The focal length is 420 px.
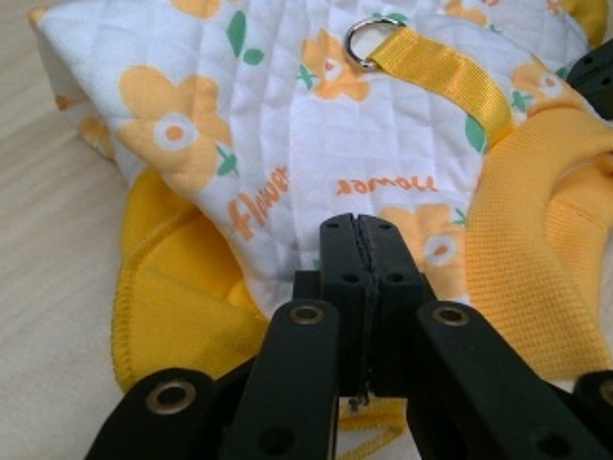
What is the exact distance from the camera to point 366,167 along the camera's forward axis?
0.382 ft

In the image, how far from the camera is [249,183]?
0.318ft

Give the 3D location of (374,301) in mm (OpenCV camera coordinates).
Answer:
(13, 14, 80)

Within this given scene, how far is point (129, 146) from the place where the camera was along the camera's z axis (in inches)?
3.48

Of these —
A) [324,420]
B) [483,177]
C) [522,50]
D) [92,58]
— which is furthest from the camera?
[522,50]

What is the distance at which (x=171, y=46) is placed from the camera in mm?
97

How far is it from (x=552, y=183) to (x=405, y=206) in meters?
0.043

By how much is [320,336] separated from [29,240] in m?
0.099

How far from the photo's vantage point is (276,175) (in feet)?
0.352

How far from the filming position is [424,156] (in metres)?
0.118

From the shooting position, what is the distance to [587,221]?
0.375ft

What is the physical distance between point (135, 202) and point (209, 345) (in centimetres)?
3.9

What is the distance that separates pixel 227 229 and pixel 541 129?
0.100 m

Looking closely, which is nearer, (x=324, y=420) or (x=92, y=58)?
(x=324, y=420)

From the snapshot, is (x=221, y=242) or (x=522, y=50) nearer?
(x=221, y=242)

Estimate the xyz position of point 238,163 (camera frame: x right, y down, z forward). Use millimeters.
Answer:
(-16, -15, 97)

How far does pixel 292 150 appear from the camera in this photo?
0.118 m

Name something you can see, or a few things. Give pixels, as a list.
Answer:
- metal ring [370,37]
